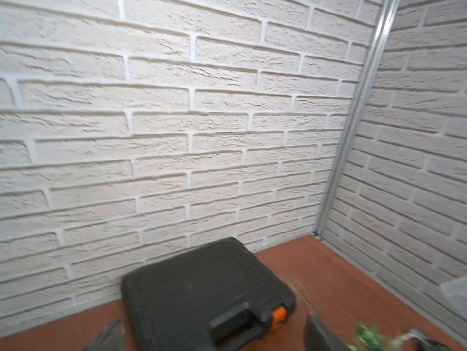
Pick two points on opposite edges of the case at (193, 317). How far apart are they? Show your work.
True size ≈ 37.2 cm
Edge pixels: (134, 339), (287, 285)
Apparent size = √((287 - 134)² + (339 - 285)²) = 162 px
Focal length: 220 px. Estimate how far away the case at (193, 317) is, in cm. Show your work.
Depth = focal length · true size / apparent size = 220 · 37.2 / 162 = 50.5 cm
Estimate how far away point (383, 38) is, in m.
0.646
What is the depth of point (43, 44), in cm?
35.1
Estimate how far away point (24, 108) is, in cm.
37.1
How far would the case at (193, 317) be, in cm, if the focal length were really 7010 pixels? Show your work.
Depth = focal length · true size / apparent size = 7010 · 37.2 / 162 = 1609.7 cm
